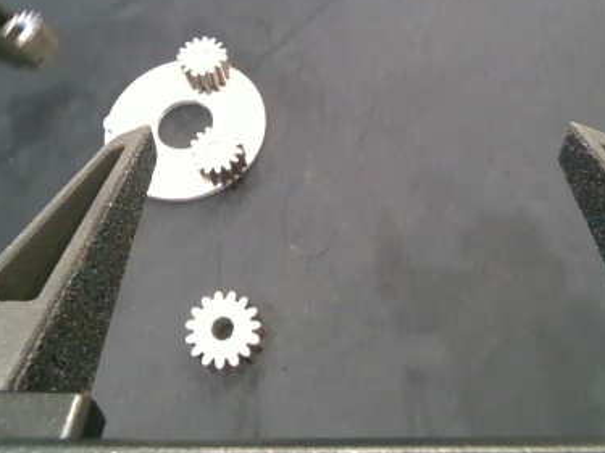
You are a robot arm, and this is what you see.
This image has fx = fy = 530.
### For a 0.051 m opening, is the small silver short-toothed smaller gear near [204, 54] narrow enough?
Yep.

### From where this photo was taken, how far away is the small silver short-toothed smaller gear near [204, 54], in m? Number only.
0.453

